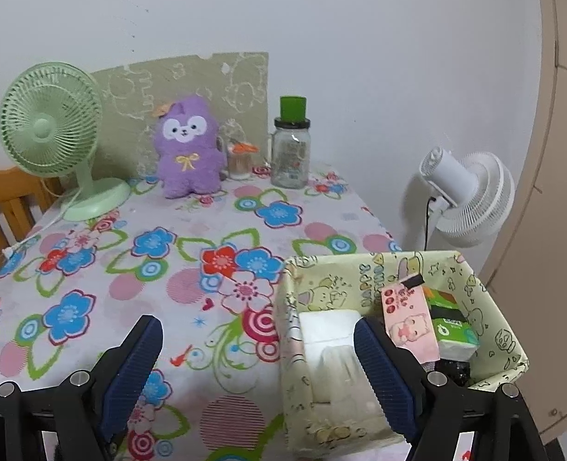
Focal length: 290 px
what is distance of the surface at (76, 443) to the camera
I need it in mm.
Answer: Estimated at 40mm.
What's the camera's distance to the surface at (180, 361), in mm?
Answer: Approximately 253mm.
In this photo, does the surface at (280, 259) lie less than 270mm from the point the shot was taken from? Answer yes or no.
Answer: no
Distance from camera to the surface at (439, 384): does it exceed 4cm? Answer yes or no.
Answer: yes
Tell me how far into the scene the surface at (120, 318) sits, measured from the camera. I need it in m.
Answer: 0.289m from the camera.
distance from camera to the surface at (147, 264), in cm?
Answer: Around 37.4cm.
